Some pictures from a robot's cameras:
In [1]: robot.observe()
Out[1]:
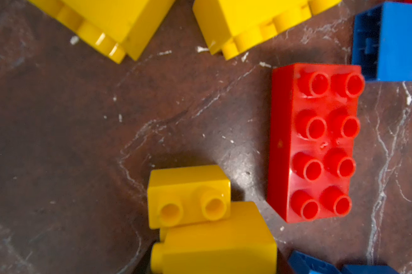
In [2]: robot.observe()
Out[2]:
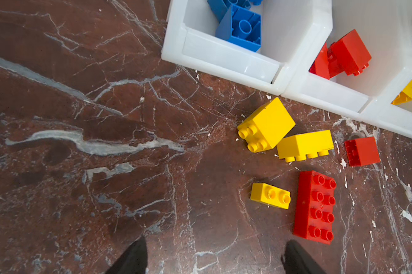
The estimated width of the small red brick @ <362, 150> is 0.040 m.
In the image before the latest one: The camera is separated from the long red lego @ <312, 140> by 0.085 m.
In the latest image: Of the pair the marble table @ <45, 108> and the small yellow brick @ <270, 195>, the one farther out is the small yellow brick.
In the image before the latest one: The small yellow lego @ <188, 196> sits 0.079 m from the camera.
